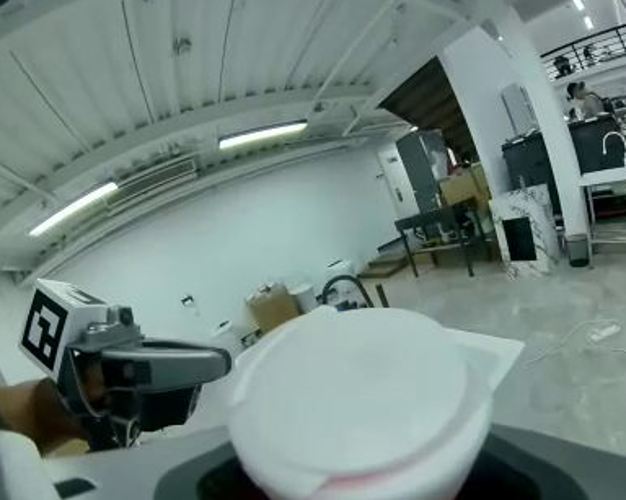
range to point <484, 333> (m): 1.39
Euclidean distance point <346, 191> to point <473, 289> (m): 3.27
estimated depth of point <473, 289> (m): 2.10
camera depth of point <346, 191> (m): 4.83
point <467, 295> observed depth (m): 2.04
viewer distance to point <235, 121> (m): 3.14
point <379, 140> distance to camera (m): 5.13
